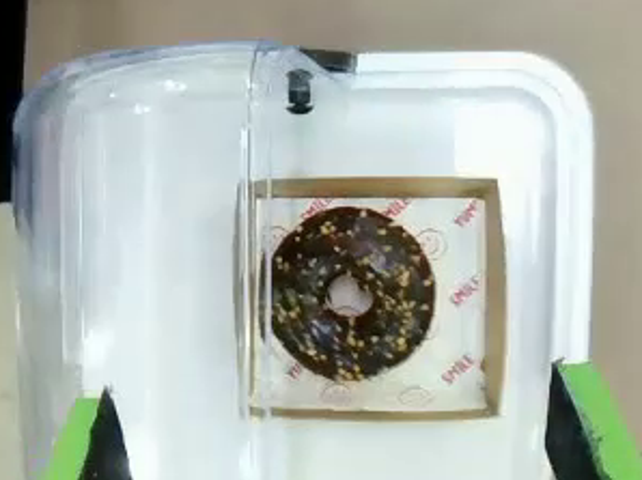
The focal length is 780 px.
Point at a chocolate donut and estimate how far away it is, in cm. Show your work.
Pixel: (347, 240)
Edge pixels: (353, 207), (353, 379)
Size in the image = 379 - 207 = 172 px
Actual size ~ 9.3 cm
Distance from the camera = focal length * actual size / size in the image = 780 * 9.3 / 172 = 42.2 cm
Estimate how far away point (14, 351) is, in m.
1.430
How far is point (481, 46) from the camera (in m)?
0.433
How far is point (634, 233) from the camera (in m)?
0.419
